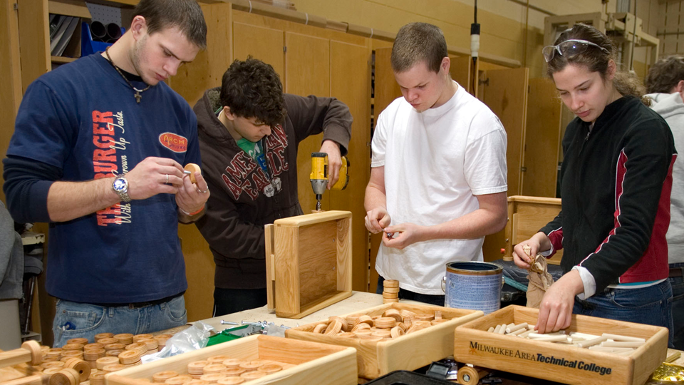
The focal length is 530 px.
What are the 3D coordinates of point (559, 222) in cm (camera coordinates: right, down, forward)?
(70, 10, 171)

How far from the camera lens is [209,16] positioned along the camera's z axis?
308cm

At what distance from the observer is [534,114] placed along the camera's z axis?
18.6ft

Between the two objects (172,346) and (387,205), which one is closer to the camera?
(172,346)

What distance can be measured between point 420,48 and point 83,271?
4.08 feet

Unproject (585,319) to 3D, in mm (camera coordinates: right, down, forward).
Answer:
(603, 313, 1316)

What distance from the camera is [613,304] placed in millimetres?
1455

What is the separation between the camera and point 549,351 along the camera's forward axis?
111cm

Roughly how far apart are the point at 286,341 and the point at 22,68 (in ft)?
7.97

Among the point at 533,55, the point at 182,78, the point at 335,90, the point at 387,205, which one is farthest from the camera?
the point at 533,55

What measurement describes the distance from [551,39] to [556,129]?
4.52 ft

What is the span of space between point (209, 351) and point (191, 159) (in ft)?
2.91

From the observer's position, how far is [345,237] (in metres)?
1.99

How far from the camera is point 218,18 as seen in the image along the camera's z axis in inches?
121

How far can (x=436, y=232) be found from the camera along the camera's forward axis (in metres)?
1.76

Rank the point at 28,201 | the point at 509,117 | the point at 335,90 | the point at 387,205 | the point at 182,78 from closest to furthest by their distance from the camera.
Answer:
the point at 28,201, the point at 387,205, the point at 182,78, the point at 335,90, the point at 509,117

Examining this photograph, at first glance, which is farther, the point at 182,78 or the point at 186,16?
the point at 182,78

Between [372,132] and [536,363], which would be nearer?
[536,363]

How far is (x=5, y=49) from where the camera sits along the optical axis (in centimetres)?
277

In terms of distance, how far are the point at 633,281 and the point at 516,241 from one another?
5.44 feet

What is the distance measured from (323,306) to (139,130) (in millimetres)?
838

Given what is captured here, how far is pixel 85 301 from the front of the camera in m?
1.55

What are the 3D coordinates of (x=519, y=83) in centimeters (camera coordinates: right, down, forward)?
(171, -105, 510)
